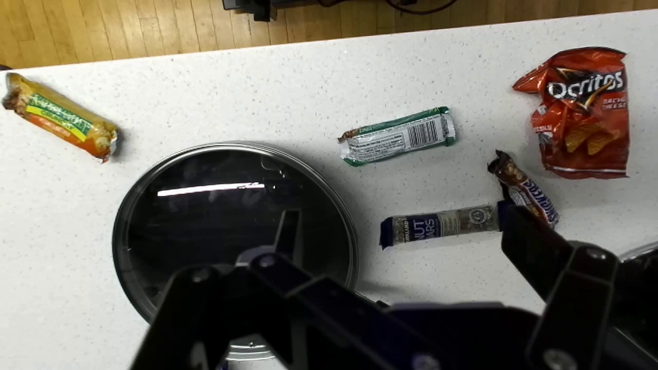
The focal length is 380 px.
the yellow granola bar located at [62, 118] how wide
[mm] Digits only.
43
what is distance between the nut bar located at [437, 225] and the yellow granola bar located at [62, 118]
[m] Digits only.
0.445
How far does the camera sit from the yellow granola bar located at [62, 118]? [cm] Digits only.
41.2
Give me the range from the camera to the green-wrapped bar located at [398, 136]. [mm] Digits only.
422
